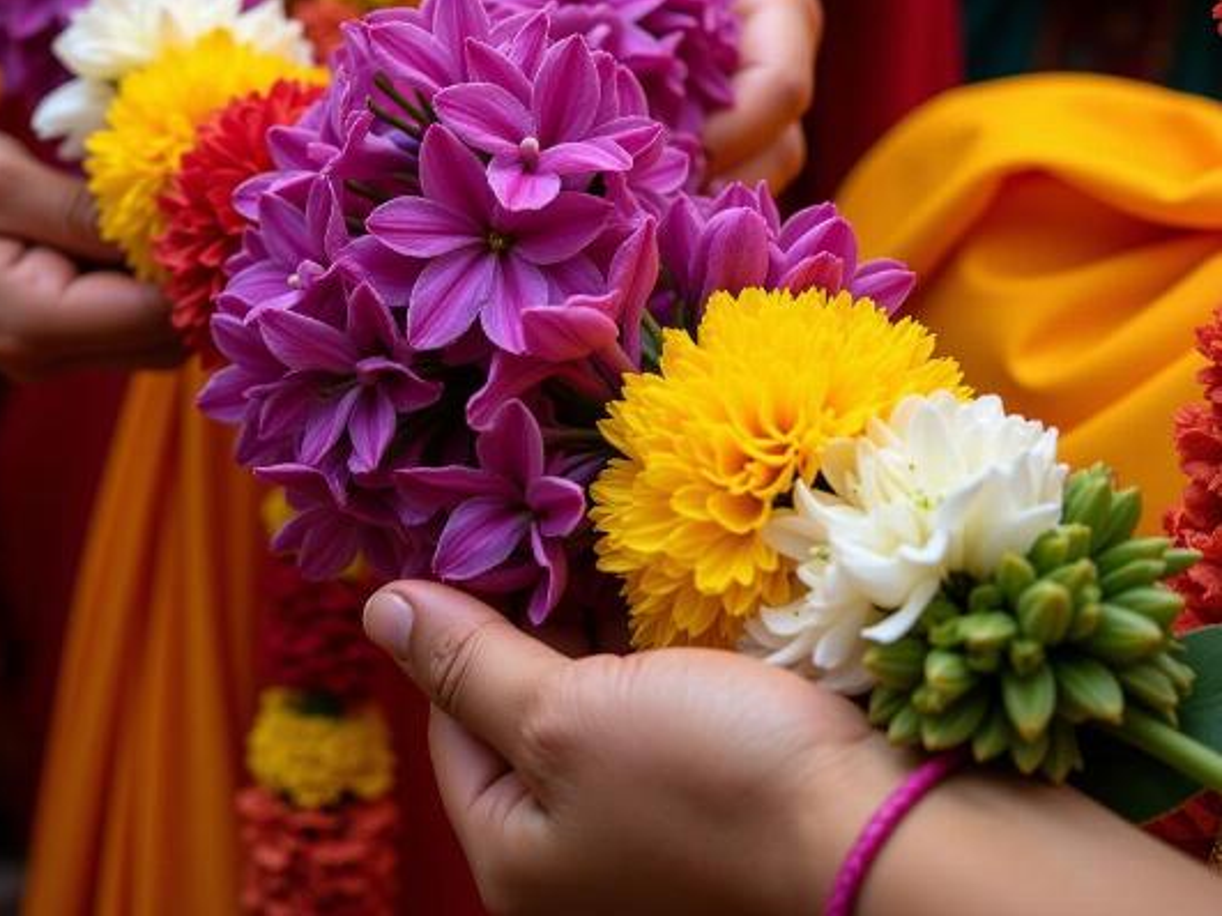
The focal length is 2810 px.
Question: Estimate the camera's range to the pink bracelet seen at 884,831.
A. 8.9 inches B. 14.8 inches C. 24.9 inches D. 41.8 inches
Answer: C. 24.9 inches

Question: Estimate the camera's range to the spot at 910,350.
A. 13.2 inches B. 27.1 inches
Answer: B. 27.1 inches

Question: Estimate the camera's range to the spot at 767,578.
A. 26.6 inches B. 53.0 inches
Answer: A. 26.6 inches

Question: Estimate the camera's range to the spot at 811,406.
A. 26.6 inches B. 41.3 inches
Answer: A. 26.6 inches

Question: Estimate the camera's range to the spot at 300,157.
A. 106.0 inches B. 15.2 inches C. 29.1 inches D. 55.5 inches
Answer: C. 29.1 inches

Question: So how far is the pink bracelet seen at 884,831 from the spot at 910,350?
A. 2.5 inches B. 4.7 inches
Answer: B. 4.7 inches

